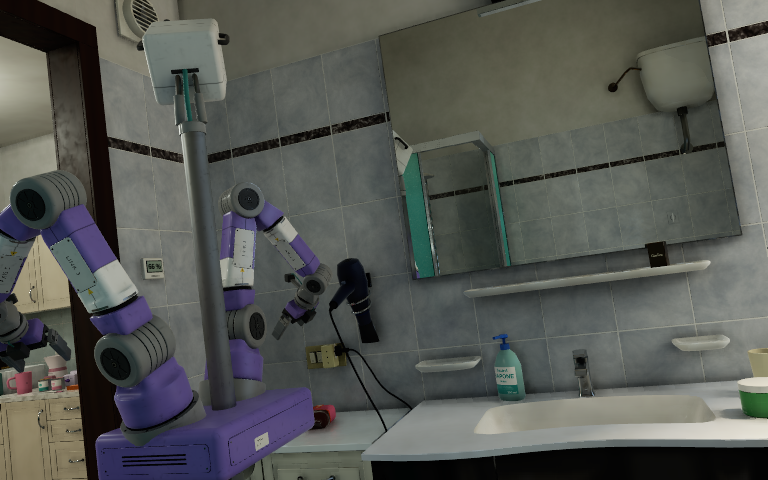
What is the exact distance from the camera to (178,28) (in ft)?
4.311

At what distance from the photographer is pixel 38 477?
11.721 feet

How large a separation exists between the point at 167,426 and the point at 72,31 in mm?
1288

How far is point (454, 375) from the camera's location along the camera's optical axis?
6.217 ft

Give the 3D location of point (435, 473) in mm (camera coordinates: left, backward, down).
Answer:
(-119, -1351, 539)

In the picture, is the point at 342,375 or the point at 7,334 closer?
the point at 7,334

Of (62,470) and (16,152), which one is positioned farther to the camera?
(16,152)

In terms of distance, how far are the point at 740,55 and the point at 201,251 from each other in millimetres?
1544

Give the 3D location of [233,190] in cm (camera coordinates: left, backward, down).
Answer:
(38.0, -147.7, -12.5)

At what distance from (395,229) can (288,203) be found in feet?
1.375

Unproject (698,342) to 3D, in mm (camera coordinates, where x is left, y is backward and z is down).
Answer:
(-839, -1561, 273)

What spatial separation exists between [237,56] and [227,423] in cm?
153.6

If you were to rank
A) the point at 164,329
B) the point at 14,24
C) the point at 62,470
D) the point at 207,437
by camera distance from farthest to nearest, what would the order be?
the point at 62,470, the point at 14,24, the point at 164,329, the point at 207,437

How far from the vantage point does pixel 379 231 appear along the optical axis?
1993 millimetres

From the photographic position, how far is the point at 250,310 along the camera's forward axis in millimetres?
1434

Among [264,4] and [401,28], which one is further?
[264,4]

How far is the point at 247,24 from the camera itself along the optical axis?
2.194 metres

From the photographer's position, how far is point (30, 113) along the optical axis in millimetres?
3891

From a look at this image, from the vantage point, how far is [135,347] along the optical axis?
3.538ft

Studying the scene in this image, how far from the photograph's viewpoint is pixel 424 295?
1.935 meters

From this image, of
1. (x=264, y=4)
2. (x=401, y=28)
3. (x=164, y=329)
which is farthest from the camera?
(x=264, y=4)

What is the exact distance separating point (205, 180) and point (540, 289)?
1.058 m

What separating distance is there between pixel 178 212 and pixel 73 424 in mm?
2145
